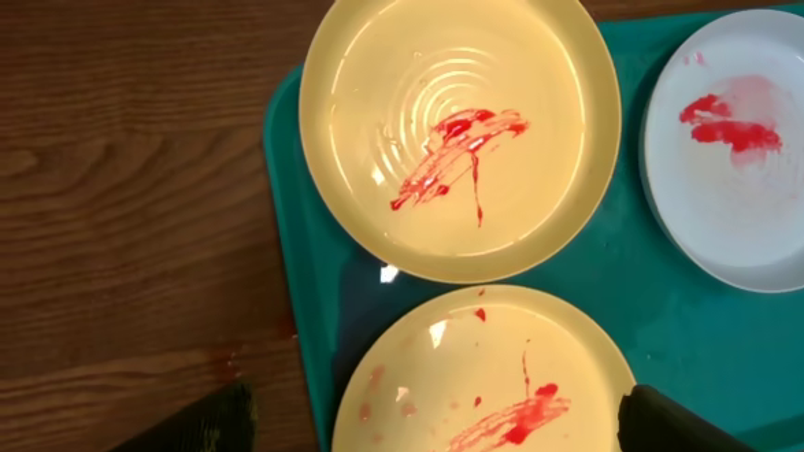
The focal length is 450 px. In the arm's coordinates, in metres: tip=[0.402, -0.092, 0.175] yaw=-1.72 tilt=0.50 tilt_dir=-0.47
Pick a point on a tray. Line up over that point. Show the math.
Tray: pixel (712, 344)
Going straight down, the gripper lands at: (388, 308)
Offset right in the image: about 0.224 m
Offset up in the image: about -0.028 m
Image right, in the arm's axes = (cos(yaw), sin(yaw)) = (cos(-1.72), sin(-1.72)) = (-0.149, -0.989)
Image up, in the arm's axes = (-sin(yaw), cos(yaw)) = (0.989, -0.149)
Move = offset right * image right + offset up * image up = 0.224 * (-0.149, -0.989) + (-0.028) * (0.989, -0.149) = (-0.061, -0.217) m
Goal = tip + move = (0.402, -0.092) + (-0.061, -0.217) = (0.341, -0.309) m
Length of the move = sqrt((-0.061)^2 + (-0.217)^2) = 0.225 m
Lined up to begin with (within 0.02 m)? 0.225 >= 0.02, so no
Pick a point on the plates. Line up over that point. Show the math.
Plates: pixel (385, 82)
Going straight down, the gripper lands at: (388, 308)
Offset right in the image: about -0.004 m
Offset up in the image: about 0.131 m
Image right, in the arm's axes = (cos(yaw), sin(yaw)) = (cos(-1.72), sin(-1.72)) = (-0.149, -0.989)
Image up, in the arm's axes = (-sin(yaw), cos(yaw)) = (0.989, -0.149)
Move = offset right * image right + offset up * image up = -0.004 * (-0.149, -0.989) + 0.131 * (0.989, -0.149) = (0.130, -0.016) m
Goal = tip + move = (0.402, -0.092) + (0.130, -0.016) = (0.532, -0.108) m
Length of the move = sqrt(0.130^2 + (-0.016)^2) = 0.131 m
Lined up to begin with (within 0.02 m)? 0.131 >= 0.02, so no
